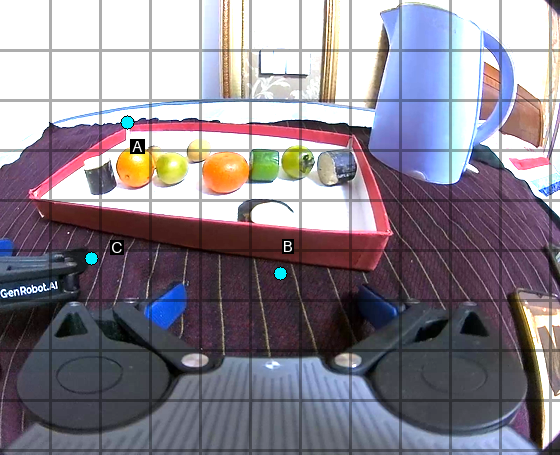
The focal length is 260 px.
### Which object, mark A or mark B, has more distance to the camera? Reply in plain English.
Mark A is the more distant one.

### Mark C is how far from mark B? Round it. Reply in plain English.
It's about 15 cm.

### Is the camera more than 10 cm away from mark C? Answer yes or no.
yes

